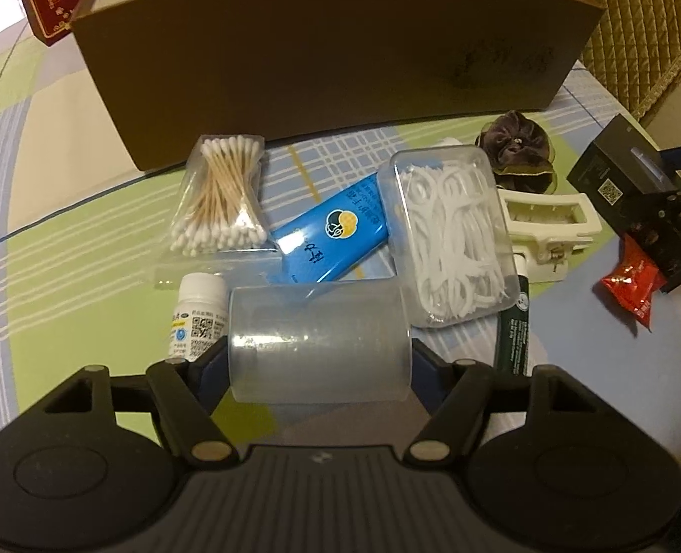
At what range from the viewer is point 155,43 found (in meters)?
0.132

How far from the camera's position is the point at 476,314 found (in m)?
0.169

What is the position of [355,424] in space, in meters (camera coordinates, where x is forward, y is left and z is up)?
(0.168, -0.008, -0.070)

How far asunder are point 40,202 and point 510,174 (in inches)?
12.63

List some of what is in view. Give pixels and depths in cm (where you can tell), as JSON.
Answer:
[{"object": "floss tub", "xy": [449, 230], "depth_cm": 17.0}, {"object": "small bottle", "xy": [197, 318], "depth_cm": 15.6}, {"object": "clear cup", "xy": [319, 342]}, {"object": "red packet", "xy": [631, 285], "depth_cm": 18.6}]

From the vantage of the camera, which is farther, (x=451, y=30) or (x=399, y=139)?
(x=399, y=139)

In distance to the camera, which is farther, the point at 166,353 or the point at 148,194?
the point at 148,194

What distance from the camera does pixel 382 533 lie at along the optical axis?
4.4 centimetres

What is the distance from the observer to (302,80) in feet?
0.624

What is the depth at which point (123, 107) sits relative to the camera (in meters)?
0.157

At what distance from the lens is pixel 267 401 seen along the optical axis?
137mm

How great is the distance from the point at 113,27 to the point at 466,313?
0.210 metres

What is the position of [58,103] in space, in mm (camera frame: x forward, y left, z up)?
(235, 252, 152)

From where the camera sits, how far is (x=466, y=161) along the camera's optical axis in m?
0.176

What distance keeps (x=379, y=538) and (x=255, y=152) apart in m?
0.206

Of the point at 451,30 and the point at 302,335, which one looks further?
the point at 451,30

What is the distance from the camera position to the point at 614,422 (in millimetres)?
60

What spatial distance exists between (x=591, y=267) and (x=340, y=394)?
7.78 inches
